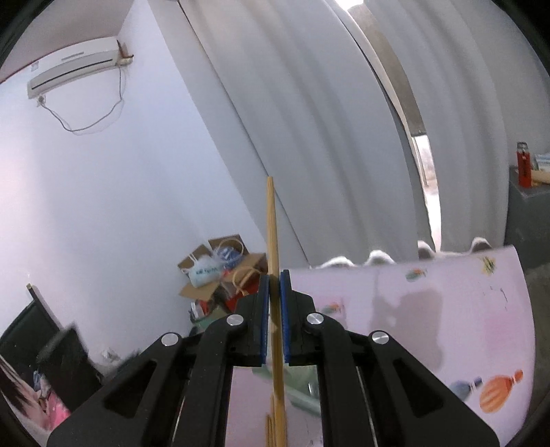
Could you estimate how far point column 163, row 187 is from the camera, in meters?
The camera is 1.38 m from point column 163, row 187.
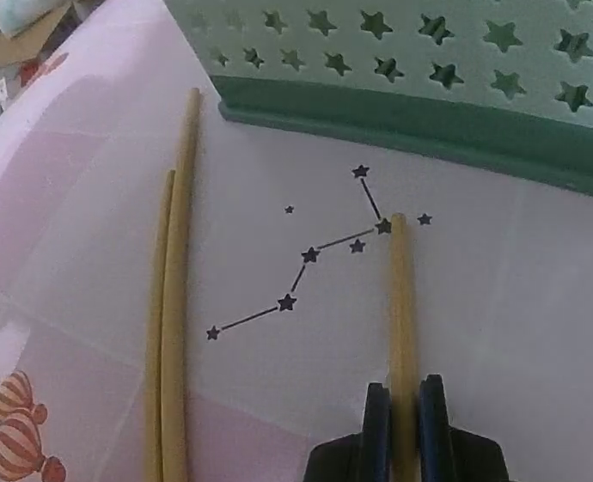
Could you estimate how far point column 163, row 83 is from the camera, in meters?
The camera is 0.26 m from point column 163, row 83.
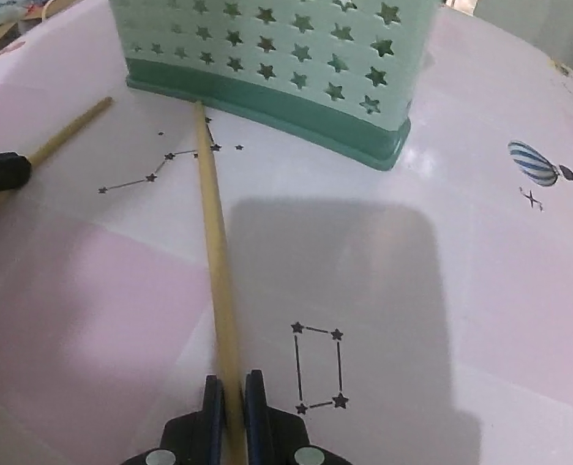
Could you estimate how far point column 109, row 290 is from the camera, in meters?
The camera is 0.14 m from point column 109, row 290.
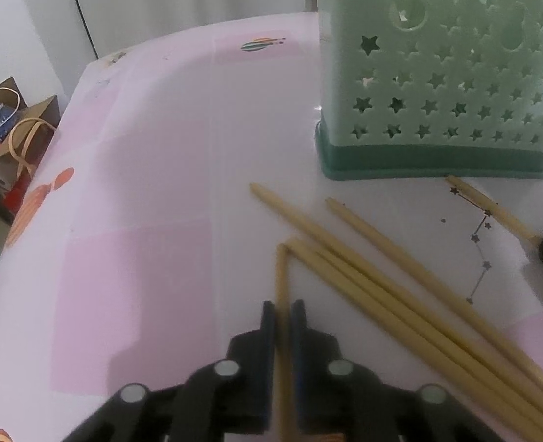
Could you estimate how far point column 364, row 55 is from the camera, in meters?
The camera is 0.11 m from point column 364, row 55.
